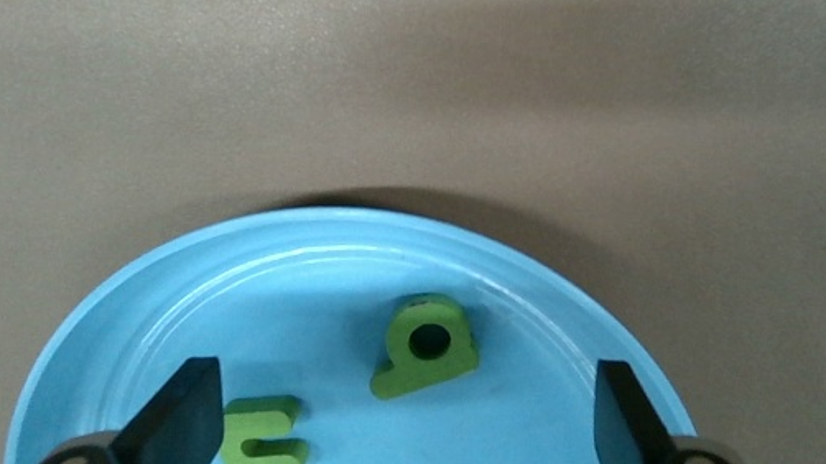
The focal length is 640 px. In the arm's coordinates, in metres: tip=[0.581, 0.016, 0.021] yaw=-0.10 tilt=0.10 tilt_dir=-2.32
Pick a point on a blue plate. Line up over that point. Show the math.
Blue plate: pixel (287, 295)
Where the gripper would land: (413, 372)
Error right in the picture ≈ -0.036 m
Error up in the picture ≈ 0.019 m
Picture right, in the arm's axes = (cos(yaw), sin(yaw)) = (cos(-0.10), sin(-0.10)) = (0.995, -0.100)
Picture up, in the arm's axes = (-sin(yaw), cos(yaw)) = (0.100, 0.995)
Move = error right × picture right + error up × picture up = -0.036 × (0.995, -0.100) + 0.019 × (0.100, 0.995) = (-0.034, 0.023) m
Goal = tip + move = (0.581, 0.016) + (-0.034, 0.023) = (0.547, 0.039) m
Length of the move = √((-0.034)² + 0.023²) = 0.041 m
Lined up already (within 0.02 m)? 0.041 ≥ 0.02, so no
